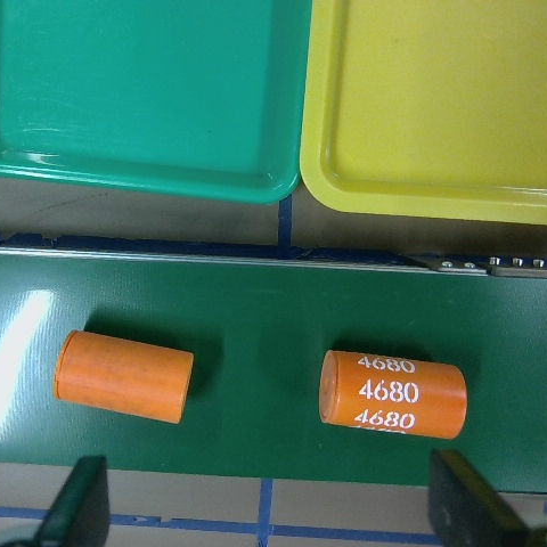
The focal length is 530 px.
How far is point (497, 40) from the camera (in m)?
0.375
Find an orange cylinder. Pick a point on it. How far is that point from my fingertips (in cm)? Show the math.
Where the fingertips would meet: pixel (264, 464), depth ≈ 16.0 cm
Orange cylinder: pixel (368, 392), depth ≈ 31.7 cm
Ahead = object depth - fingertip depth = 31.7 - 16.0 = 15.7 cm
Right of the fingertips ≈ 7.4 cm
Down from the fingertips ≈ 1.3 cm
Distance = √(ahead² + right² + down²) = √(15.7² + 7.4² + 1.3²) = 17.4 cm
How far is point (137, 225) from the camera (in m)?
0.410
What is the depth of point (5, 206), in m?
0.411
